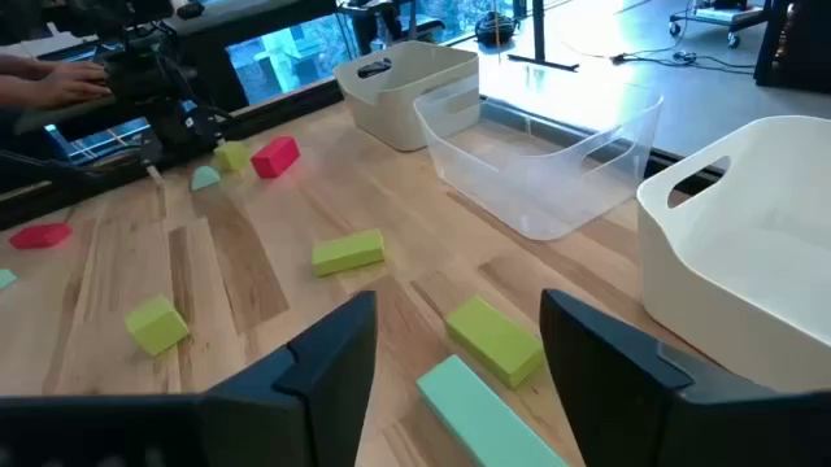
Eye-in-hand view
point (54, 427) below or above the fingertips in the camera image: below
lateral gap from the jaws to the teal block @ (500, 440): right 2.7 centimetres
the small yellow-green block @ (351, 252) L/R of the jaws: left
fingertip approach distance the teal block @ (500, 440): 6.2 centimetres
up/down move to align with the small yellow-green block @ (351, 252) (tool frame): down 8.4 centimetres
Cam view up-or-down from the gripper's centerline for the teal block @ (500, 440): down
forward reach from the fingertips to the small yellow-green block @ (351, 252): 23.3 centimetres
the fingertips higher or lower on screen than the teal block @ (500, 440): higher
